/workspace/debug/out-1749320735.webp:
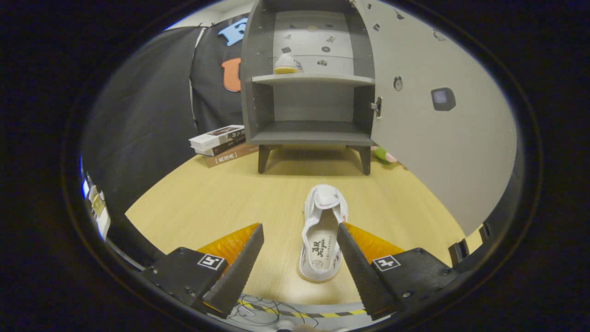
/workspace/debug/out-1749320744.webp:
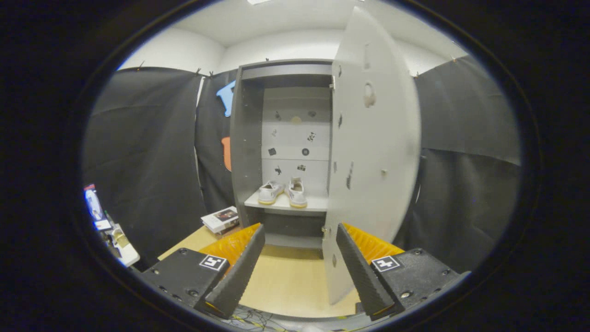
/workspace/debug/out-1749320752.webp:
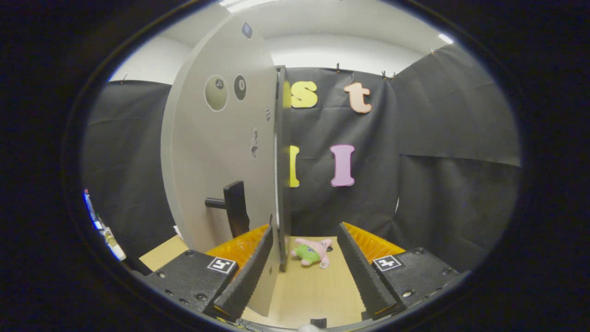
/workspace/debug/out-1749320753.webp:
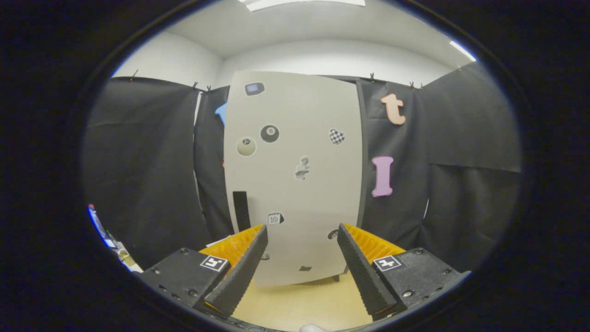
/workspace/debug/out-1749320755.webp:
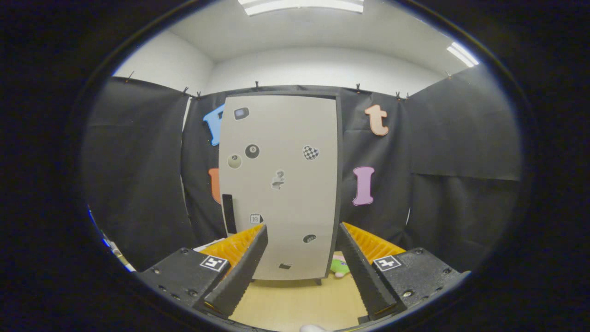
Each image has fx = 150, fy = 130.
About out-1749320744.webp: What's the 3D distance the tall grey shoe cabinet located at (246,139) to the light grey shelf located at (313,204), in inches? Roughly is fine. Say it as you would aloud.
Sixteen inches.
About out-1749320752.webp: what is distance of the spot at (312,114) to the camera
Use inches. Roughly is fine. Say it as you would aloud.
Thirty-six inches.
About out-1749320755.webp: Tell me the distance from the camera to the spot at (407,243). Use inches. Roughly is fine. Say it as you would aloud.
Thirty-four inches.
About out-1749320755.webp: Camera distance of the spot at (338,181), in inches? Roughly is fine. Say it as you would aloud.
Seventeen inches.
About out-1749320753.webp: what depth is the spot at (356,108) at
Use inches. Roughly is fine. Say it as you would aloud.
Fourteen inches.
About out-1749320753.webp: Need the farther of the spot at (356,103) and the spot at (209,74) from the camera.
The spot at (209,74).
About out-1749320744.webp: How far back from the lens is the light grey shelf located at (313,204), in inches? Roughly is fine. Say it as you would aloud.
Twenty-three inches.
